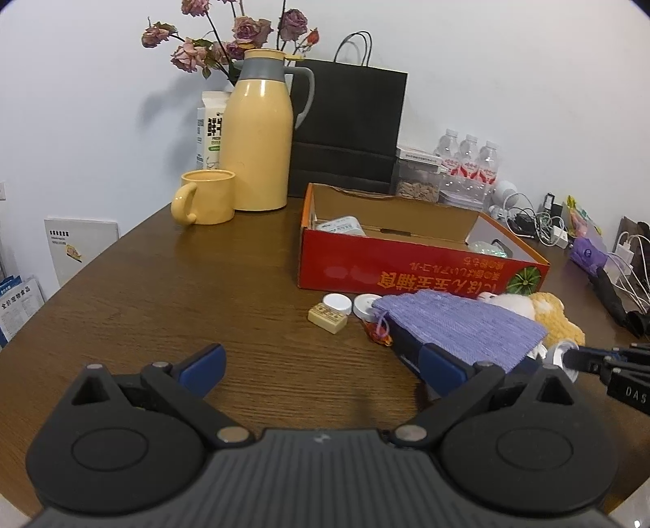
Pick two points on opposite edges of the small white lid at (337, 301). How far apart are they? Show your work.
Physical size ≈ 3.1 cm
Edges: (324, 296), (352, 308)
Size in pixels = √((352 − 324)² + (308 − 296)²) = 30 px
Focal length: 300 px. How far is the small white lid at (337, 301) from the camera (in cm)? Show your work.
Depth = focal length × physical size ÷ size in pixels = 300 × 3.1 ÷ 30 = 31.0 cm
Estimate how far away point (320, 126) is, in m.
0.612
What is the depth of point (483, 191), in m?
0.723
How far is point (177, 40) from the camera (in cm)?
57.3
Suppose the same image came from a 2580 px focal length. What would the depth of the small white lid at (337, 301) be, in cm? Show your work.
Depth = focal length × physical size ÷ size in pixels = 2580 × 3.1 ÷ 30 = 266.6 cm
